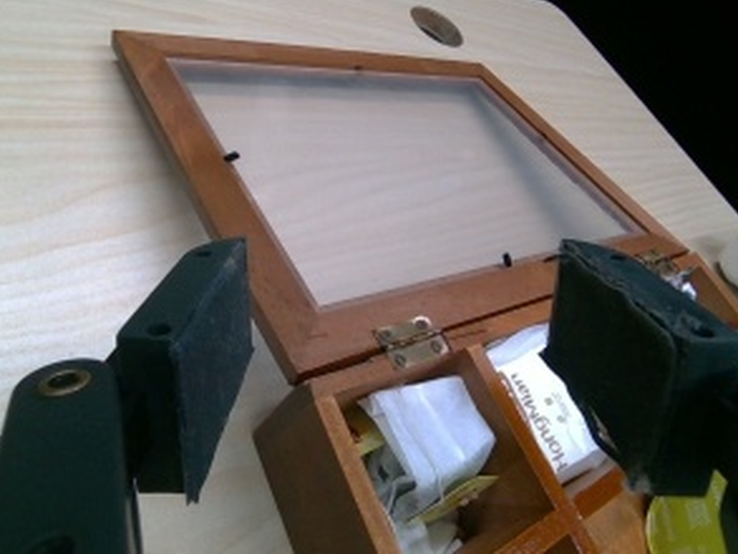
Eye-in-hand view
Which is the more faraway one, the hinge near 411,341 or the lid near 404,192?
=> The lid.
